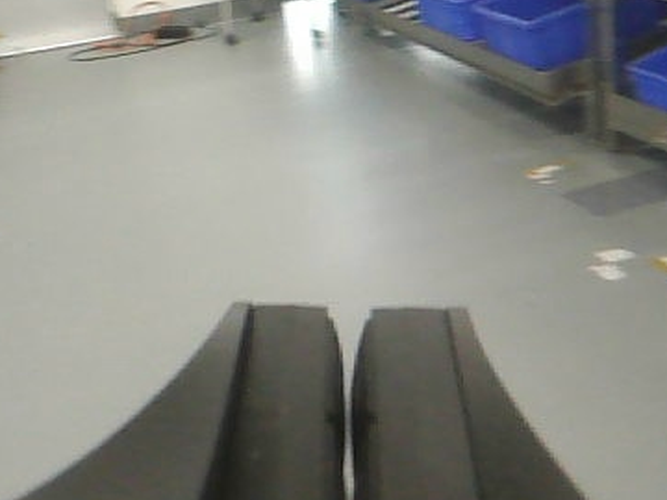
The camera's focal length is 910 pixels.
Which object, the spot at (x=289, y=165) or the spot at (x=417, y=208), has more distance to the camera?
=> the spot at (x=289, y=165)
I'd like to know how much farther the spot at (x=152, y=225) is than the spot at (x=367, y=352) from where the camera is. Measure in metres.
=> 2.51 meters
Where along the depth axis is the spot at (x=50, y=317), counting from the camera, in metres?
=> 2.18 meters
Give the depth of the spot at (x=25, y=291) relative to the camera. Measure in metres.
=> 2.32 meters
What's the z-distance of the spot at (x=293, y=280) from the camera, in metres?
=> 2.21 meters
